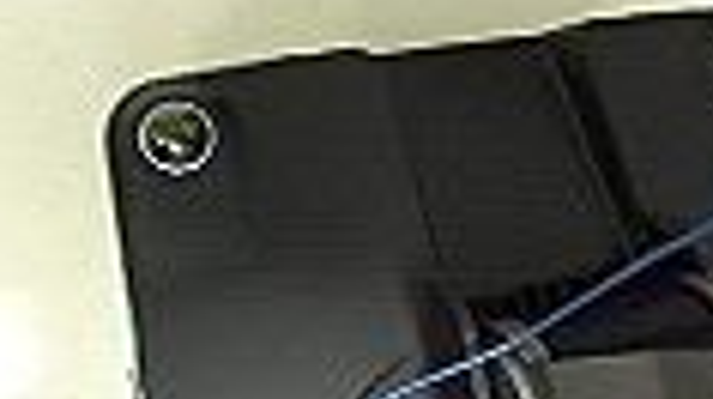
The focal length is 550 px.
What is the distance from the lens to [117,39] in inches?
27.78

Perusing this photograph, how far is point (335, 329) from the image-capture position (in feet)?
1.294

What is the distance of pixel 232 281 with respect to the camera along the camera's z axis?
0.402 metres

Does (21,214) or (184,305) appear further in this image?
(21,214)

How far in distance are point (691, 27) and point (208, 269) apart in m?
0.496

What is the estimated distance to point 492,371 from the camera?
34.1cm

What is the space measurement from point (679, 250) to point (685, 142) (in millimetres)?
105

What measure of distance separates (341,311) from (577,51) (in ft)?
1.070

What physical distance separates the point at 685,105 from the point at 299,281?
1.281 feet

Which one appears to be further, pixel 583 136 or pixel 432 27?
pixel 432 27

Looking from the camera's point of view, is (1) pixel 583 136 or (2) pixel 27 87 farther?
(2) pixel 27 87

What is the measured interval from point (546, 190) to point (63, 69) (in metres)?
0.585

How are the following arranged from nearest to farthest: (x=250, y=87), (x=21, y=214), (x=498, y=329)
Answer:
(x=498, y=329) < (x=250, y=87) < (x=21, y=214)

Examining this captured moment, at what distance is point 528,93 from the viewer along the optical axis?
1.692 feet

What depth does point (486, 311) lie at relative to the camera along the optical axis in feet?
1.428

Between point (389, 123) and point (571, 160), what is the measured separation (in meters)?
0.186

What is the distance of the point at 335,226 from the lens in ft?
1.355

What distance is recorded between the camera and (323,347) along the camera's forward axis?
392 mm

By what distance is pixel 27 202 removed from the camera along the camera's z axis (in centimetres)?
66.4

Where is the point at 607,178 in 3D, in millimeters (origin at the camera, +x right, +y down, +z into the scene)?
(231, -19, 491)

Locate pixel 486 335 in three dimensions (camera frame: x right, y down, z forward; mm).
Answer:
(86, 90, 357)

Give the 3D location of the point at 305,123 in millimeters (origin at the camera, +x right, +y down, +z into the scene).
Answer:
(-39, -59, 431)

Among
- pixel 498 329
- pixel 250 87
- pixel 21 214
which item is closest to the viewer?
pixel 498 329
